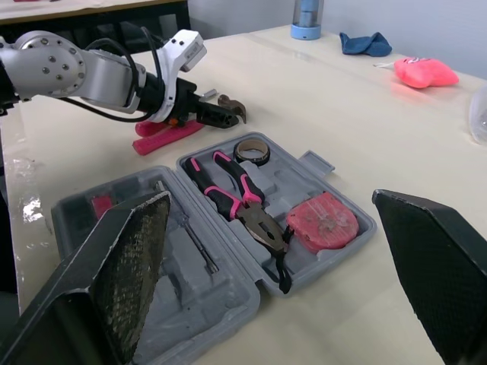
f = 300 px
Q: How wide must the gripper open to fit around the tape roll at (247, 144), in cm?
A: 4.2cm.
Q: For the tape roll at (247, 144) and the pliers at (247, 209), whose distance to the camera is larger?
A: The tape roll.
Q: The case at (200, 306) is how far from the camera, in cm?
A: 22.0cm.
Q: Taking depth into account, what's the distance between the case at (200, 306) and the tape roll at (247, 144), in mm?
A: 200mm.
